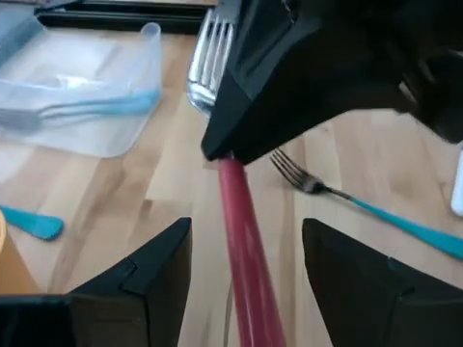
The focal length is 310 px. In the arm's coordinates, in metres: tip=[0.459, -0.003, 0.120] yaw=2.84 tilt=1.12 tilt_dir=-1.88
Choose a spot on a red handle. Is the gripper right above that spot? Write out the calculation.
Red handle: at (260, 332)
Going straight down, the gripper lands at: (248, 233)
Error right in the picture ~ 0.002 m
Error up in the picture ~ -0.032 m
Picture right, in the arm's axes = (cos(yaw), sin(yaw)) = (cos(2.84), sin(2.84)) = (-0.955, 0.297)
Picture up, in the arm's axes = (-sin(yaw), cos(yaw)) = (-0.297, -0.955)
Move = error right * picture right + error up * picture up = 0.002 * (-0.955, 0.297) + (-0.032) * (-0.297, -0.955) = (0.008, 0.031) m
Goal = tip + move = (0.459, -0.003) + (0.008, 0.031) = (0.467, 0.028) m
Distance to move = sqrt(0.008**2 + 0.031**2) = 0.032 m
Lined up (within 0.02 m)? 0.032 >= 0.02, so no
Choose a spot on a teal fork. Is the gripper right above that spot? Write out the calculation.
Teal fork: at (455, 246)
Going straight down, the gripper lands at: (248, 233)
Error right in the picture ~ 0.171 m
Error up in the picture ~ 0.065 m, after correcting for the viewing angle (in raw pixels, the point is below the landing spot)
Picture right, in the arm's axes = (cos(yaw), sin(yaw)) = (cos(2.84), sin(2.84)) = (-0.955, 0.297)
Picture up, in the arm's axes = (-sin(yaw), cos(yaw)) = (-0.297, -0.955)
Move = error right * picture right + error up * picture up = 0.171 * (-0.955, 0.297) + 0.065 * (-0.297, -0.955) = (-0.183, -0.011) m
Goal = tip + move = (0.459, -0.003) + (-0.183, -0.011) = (0.276, -0.014) m
Distance to move = sqrt((-0.183)**2 + (-0.011)**2) = 0.183 m
Lined up (within 0.02 m)? 0.183 >= 0.02, so no
